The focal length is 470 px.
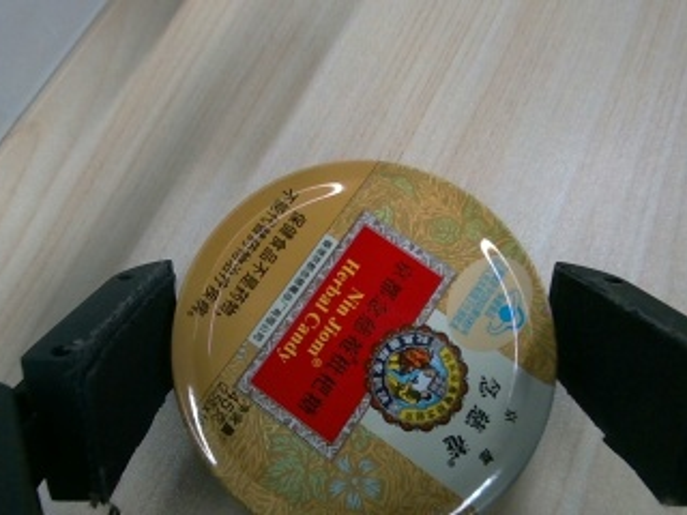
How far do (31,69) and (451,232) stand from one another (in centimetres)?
11.8

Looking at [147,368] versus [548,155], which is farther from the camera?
[548,155]

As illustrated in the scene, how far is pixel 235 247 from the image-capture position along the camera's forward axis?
7.7cm

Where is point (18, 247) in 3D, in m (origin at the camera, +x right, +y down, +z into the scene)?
(-0.079, -0.002, 0.109)

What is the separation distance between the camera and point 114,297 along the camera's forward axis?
74 millimetres

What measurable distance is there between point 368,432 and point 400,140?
7.4 cm

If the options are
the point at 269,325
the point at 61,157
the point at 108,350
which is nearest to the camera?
the point at 108,350

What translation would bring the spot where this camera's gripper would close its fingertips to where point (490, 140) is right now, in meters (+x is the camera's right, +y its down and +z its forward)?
(0.034, -0.038, 0.010)

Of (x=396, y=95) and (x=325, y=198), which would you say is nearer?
(x=325, y=198)

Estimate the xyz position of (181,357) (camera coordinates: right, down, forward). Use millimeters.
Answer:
(-26, 16, 73)

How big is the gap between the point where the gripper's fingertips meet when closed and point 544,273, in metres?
0.046

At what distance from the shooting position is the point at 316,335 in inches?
3.33

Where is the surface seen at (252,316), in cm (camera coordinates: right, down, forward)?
(-1.6, 1.0, 8.2)

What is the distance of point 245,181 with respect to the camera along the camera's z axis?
4.59 inches

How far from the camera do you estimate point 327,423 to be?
81 mm

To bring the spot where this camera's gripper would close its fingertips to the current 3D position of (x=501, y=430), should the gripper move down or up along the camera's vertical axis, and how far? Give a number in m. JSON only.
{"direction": "down", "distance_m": 0.023}

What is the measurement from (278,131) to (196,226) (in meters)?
0.032

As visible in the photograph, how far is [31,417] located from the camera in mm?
60

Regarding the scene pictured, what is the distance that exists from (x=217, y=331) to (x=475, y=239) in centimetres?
5.0

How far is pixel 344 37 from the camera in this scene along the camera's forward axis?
128 mm

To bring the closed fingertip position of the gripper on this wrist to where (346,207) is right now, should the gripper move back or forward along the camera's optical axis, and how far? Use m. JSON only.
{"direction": "back", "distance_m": 0.025}

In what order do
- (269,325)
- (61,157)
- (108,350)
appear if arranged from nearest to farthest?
(108,350), (269,325), (61,157)

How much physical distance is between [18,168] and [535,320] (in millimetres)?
125

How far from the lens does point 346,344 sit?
8.4 cm

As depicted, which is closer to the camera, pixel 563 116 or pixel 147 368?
pixel 147 368

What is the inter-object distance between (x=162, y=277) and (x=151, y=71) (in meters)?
0.069

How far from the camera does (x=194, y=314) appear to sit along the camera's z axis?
7.5cm
